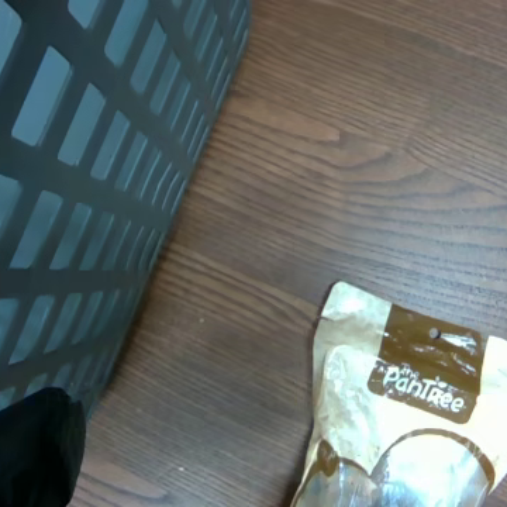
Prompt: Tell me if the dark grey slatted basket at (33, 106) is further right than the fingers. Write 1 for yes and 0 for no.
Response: 0

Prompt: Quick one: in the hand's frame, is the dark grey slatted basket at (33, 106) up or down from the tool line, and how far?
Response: The gripper should go 5.4 centimeters up.

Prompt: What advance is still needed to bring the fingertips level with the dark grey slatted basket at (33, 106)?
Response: About 5.8 centimeters, forward only.

